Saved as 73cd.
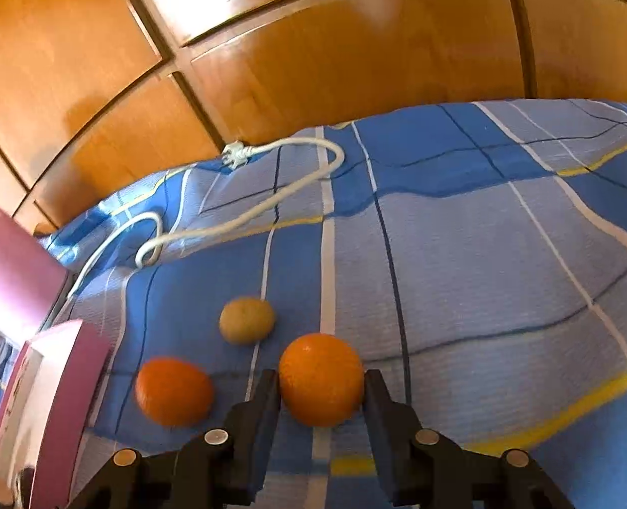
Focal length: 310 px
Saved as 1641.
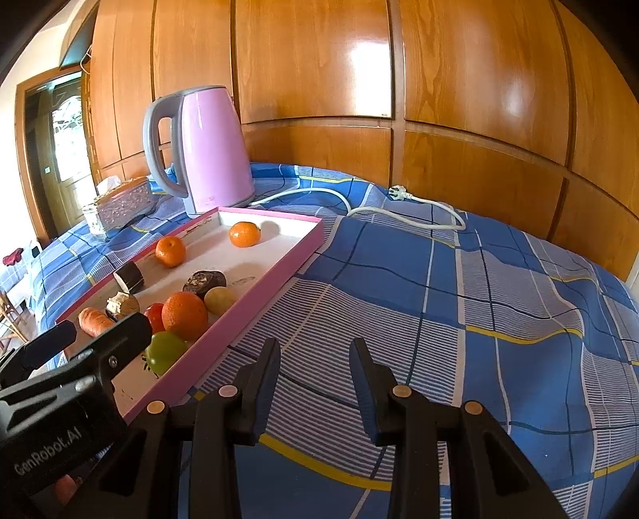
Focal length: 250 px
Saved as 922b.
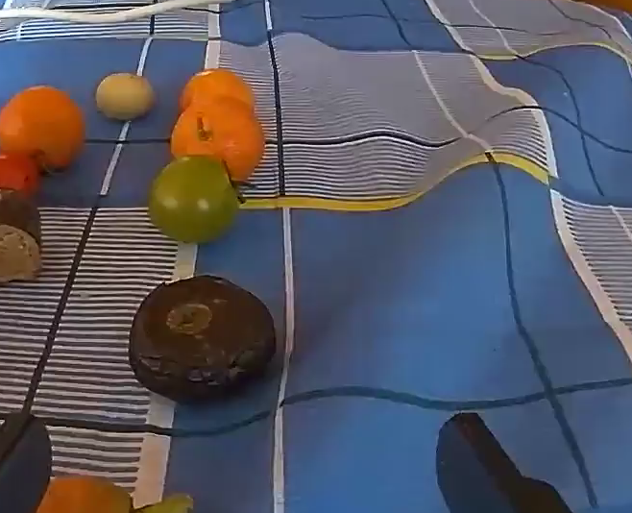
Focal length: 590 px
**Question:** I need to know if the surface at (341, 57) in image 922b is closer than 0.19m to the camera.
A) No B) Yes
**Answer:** A

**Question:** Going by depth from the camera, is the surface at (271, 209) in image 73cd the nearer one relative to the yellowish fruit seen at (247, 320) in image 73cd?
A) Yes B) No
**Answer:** B

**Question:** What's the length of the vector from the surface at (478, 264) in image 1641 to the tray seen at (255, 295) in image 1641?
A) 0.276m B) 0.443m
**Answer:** A

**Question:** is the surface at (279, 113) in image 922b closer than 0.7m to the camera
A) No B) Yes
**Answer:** B

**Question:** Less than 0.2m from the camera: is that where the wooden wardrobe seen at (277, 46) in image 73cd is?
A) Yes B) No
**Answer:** B

